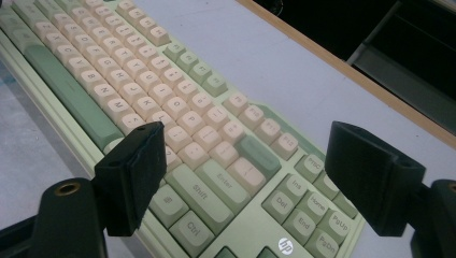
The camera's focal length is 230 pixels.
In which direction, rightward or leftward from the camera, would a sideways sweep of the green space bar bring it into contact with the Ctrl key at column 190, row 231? rightward
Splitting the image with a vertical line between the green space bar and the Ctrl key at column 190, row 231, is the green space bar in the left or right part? left
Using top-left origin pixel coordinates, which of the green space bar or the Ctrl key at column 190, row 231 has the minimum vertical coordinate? the green space bar
